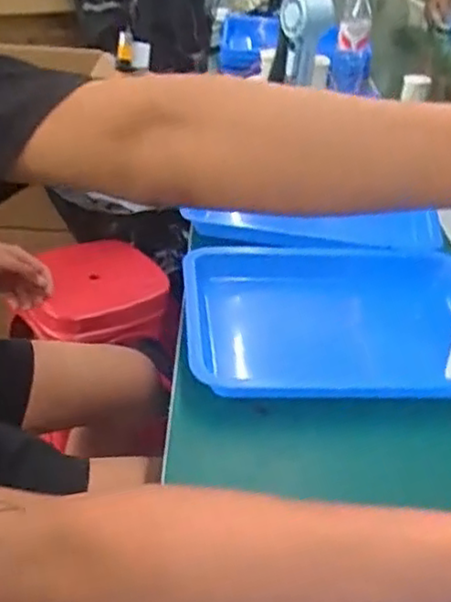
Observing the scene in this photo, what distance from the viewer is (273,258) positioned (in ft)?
2.667

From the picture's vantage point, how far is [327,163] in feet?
1.364

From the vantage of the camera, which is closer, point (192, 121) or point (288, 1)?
point (192, 121)

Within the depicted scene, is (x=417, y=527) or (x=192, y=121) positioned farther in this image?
(x=192, y=121)

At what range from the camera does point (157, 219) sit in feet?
5.083

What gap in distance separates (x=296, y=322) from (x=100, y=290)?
2.184 feet

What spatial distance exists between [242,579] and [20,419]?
685mm

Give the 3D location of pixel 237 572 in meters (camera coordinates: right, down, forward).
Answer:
(0.006, 0.122, 0.299)

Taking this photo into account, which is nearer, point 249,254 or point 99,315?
point 249,254

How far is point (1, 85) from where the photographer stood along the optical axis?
1.392 ft

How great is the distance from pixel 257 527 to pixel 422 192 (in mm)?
223

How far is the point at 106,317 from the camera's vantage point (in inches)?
51.96

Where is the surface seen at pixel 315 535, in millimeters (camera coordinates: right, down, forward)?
(39, 103, 292)

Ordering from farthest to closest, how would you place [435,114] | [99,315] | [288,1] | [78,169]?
[99,315] → [288,1] → [78,169] → [435,114]

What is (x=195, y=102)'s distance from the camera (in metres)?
0.413

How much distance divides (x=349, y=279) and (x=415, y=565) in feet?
1.860

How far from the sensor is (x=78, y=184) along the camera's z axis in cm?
45.7

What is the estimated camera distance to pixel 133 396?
968 mm

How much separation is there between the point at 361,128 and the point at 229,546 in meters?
0.245

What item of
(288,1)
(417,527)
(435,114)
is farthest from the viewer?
(288,1)

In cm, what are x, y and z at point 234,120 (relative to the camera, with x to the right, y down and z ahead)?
(0.5, -10.8, 41.5)

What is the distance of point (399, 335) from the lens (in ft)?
2.776

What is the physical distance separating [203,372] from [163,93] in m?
0.270
